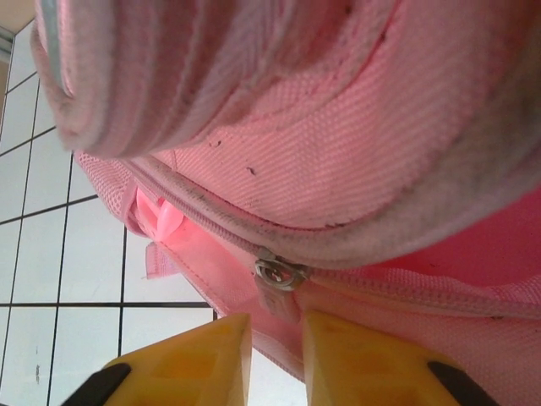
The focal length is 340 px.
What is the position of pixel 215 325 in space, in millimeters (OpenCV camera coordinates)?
(-14, 29, 82)

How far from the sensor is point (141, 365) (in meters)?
0.064

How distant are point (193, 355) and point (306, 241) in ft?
0.112

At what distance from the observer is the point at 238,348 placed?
70 millimetres

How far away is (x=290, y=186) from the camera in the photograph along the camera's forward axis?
0.068 m

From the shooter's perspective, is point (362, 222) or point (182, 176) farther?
point (182, 176)

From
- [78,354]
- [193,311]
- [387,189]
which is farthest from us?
[78,354]

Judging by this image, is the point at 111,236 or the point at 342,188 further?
the point at 111,236

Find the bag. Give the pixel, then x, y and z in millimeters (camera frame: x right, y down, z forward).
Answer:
[338,169], at (12, -7, 60)

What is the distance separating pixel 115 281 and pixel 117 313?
2.7cm

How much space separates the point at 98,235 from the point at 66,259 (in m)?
0.055

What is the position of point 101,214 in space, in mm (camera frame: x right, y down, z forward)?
(-157, 7, 308)

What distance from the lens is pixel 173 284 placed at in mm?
243

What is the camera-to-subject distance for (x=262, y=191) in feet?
0.243

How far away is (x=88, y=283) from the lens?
0.985 feet

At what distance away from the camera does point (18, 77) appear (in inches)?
18.71

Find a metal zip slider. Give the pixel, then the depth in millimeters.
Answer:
[279, 274], 82 millimeters

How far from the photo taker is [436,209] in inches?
2.00

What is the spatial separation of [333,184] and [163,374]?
4.9cm
